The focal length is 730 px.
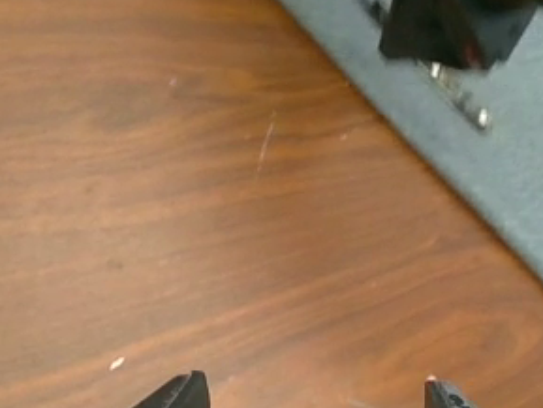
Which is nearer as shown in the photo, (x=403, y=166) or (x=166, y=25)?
(x=166, y=25)

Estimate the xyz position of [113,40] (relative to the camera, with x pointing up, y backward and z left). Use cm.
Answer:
(9.3, -44.4, 9.0)

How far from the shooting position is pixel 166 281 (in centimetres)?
42.9

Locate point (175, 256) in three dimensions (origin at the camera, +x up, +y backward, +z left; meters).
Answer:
(-0.031, -0.434, 0.055)

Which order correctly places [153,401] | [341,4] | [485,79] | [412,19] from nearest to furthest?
[153,401] < [412,19] < [341,4] < [485,79]

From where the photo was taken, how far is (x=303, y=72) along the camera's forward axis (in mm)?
493

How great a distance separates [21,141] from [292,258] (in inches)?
6.65

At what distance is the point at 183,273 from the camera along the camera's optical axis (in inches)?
17.07

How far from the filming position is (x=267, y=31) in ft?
1.599

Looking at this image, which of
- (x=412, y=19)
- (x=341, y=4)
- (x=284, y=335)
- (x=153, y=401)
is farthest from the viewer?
(x=341, y=4)

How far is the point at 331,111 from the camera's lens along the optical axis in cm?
49.6

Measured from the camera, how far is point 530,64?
0.580 meters

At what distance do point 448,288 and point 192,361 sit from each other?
19.3 centimetres

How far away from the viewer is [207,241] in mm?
443

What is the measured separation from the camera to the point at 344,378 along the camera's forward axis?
1.520 ft

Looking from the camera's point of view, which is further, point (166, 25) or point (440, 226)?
point (440, 226)

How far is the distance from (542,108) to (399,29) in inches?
7.84

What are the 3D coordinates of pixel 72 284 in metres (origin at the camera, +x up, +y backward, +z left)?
(-0.044, -0.408, 0.107)

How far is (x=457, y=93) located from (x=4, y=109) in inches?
12.06

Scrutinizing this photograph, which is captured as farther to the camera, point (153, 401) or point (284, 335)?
point (284, 335)

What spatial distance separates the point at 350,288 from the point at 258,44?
168 millimetres

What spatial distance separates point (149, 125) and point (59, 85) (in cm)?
5.3

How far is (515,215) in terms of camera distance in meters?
0.541
